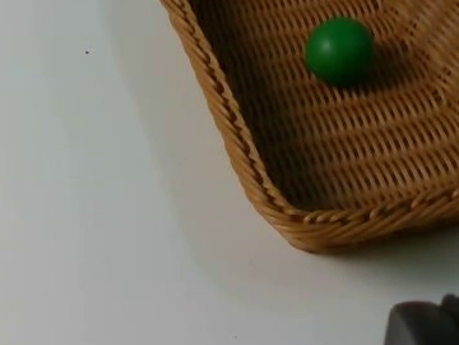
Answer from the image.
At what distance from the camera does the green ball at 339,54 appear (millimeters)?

502 millimeters.

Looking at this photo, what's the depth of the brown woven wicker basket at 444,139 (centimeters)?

49.5 centimeters.

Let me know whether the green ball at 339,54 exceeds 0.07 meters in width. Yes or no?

No.

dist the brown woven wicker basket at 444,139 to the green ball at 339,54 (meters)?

0.084 meters.

